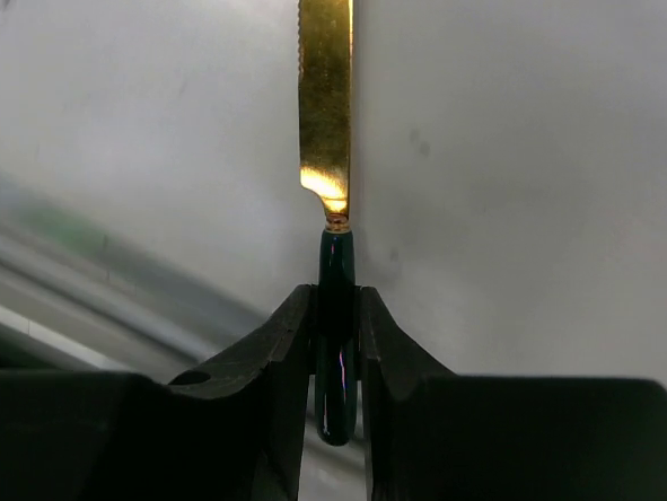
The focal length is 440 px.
### What's the depth of the knife at <324, 86> in this frame?
128 mm

### From the spot at pixel <293, 199>, how far is the knife at <324, 86>?
39 mm

### Is the spot at pixel <270, 385> more than 30 mm from where the picture was taken? Answer yes or no.
yes

### How far away from the viewer does the spot at pixel <52, 307> sit?
168 mm

### How far are the spot at pixel <242, 494> and the spot at pixel <270, 385> from each other?
16 mm

### Is the spot at pixel <242, 494> or is the spot at pixel <324, 434> the farther one from the camera?
the spot at pixel <324, 434>

### Please tell me the depth of the spot at pixel <293, 199> as seen from the camera.
150 mm

### i need the depth for the spot at pixel <457, 14>
129 mm

